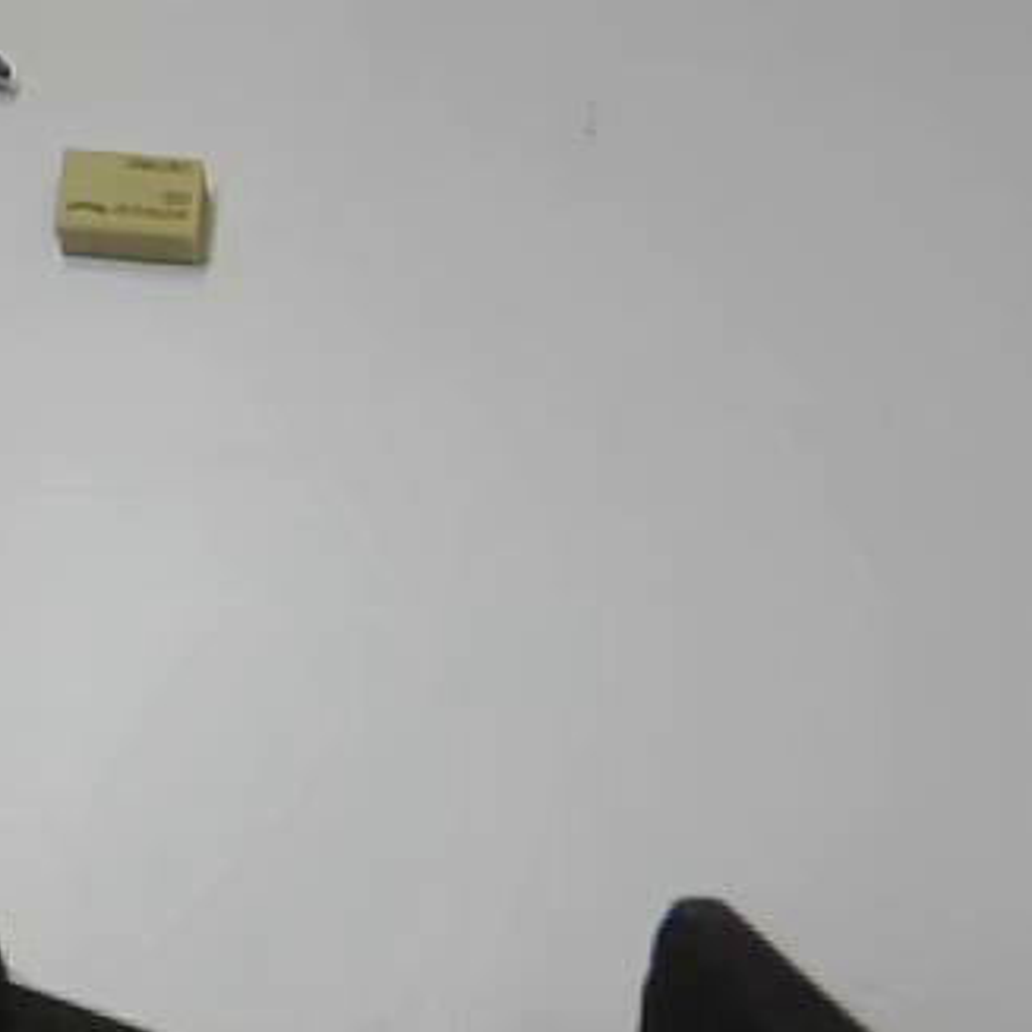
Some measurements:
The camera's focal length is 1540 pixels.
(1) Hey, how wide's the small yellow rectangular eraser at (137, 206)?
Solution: about 0.023 m
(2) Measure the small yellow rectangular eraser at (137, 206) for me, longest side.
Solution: about 0.033 m
